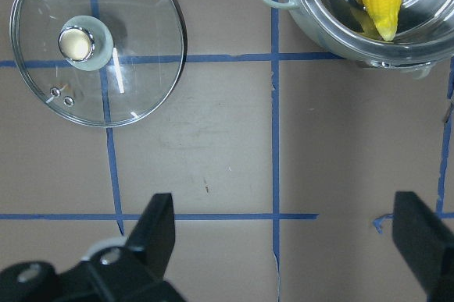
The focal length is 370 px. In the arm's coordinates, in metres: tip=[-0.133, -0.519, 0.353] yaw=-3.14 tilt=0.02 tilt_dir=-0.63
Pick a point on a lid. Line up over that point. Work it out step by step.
Lid: pixel (126, 76)
Spot straight below the gripper: (274, 92)
Offset right in the picture ≈ -0.205 m
Offset up in the picture ≈ 0.025 m
Picture right, in the arm's axes = (cos(yaw), sin(yaw)) = (cos(-3.14), sin(-3.14)) = (-1.000, -0.002)
Picture up, in the arm's axes = (-sin(yaw), cos(yaw)) = (0.002, -1.000)
Move = offset right * picture right + offset up * picture up = -0.205 * (-1.000, -0.002) + 0.025 * (0.002, -1.000) = (0.205, -0.025) m
Goal = tip + move = (-0.133, -0.519) + (0.205, -0.025) = (0.072, -0.544) m
Distance to move = sqrt(0.205^2 + (-0.025)^2) = 0.207 m
Lined up before moving (within 0.02 m)? 0.207 >= 0.02, so no
